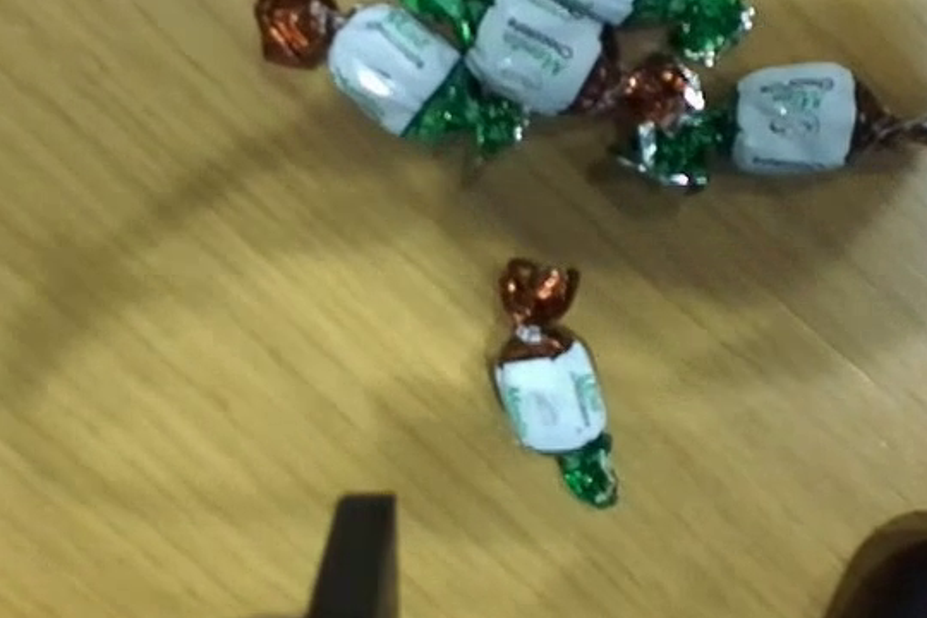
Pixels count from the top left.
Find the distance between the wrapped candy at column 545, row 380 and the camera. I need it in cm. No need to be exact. Around 26 cm.
